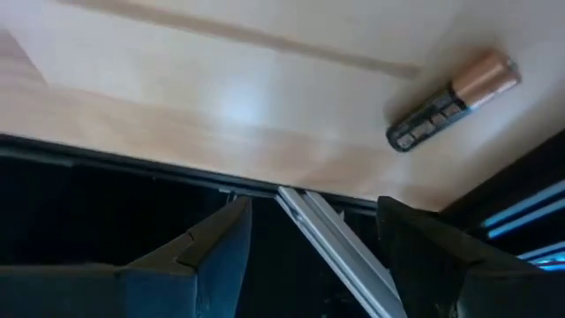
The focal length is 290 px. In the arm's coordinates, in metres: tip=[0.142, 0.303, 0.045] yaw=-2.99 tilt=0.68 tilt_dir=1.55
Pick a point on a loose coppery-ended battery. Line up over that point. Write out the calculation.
Loose coppery-ended battery: pixel (450, 99)
Where the gripper would land: (325, 116)
Error right in the image: about 0.048 m
Error up in the image: about 0.020 m
Image right, in the arm's axes = (cos(yaw), sin(yaw)) = (cos(-2.99), sin(-2.99)) = (-0.989, -0.151)
Image up, in the arm's axes = (-sin(yaw), cos(yaw)) = (0.151, -0.989)
Move = error right * image right + error up * image up = 0.048 * (-0.989, -0.151) + 0.020 * (0.151, -0.989) = (-0.044, -0.027) m
New position = tip + move = (0.142, 0.303) + (-0.044, -0.027) = (0.098, 0.276) m
Distance to move = sqrt((-0.044)^2 + (-0.027)^2) = 0.052 m
Lined up before moving (within 0.02 m)? 0.052 >= 0.02, so no
